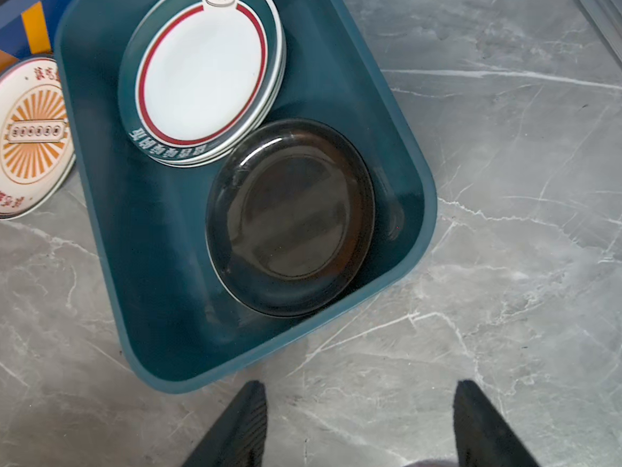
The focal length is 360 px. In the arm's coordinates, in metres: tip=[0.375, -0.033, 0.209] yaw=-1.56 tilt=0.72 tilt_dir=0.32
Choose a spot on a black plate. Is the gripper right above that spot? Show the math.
Black plate: pixel (290, 207)
Spot straight below the gripper: (421, 317)
Offset right in the image ≈ -0.107 m
Offset up in the image ≈ 0.085 m
Image right, in the arm's axes = (cos(yaw), sin(yaw)) = (cos(-1.56), sin(-1.56)) = (0.011, -1.000)
Image up, in the arm's axes = (-sin(yaw), cos(yaw)) = (1.000, 0.011)
Move = offset right · image right + offset up · image up = -0.107 · (0.011, -1.000) + 0.085 · (1.000, 0.011) = (0.084, 0.108) m
New position = tip + move = (0.375, -0.033) + (0.084, 0.108) = (0.459, 0.075) m
Length of the move = √(0.084² + 0.108²) = 0.137 m
Lined up (within 0.02 m)? 0.137 ≥ 0.02, so no
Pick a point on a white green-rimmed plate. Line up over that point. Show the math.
White green-rimmed plate: pixel (205, 53)
Spot straight below the gripper: (421, 317)
Offset right in the image ≈ -0.200 m
Offset up in the image ≈ 0.233 m
Image right, in the arm's axes = (cos(yaw), sin(yaw)) = (cos(-1.56), sin(-1.56)) = (0.011, -1.000)
Image up, in the arm's axes = (-sin(yaw), cos(yaw)) = (1.000, 0.011)
Move = offset right · image right + offset up · image up = -0.200 · (0.011, -1.000) + 0.233 · (1.000, 0.011) = (0.231, 0.203) m
New position = tip + move = (0.375, -0.033) + (0.231, 0.203) = (0.606, 0.170) m
Length of the move = √(0.231² + 0.203²) = 0.308 m
Lined up already (within 0.02 m)? 0.308 ≥ 0.02, so no
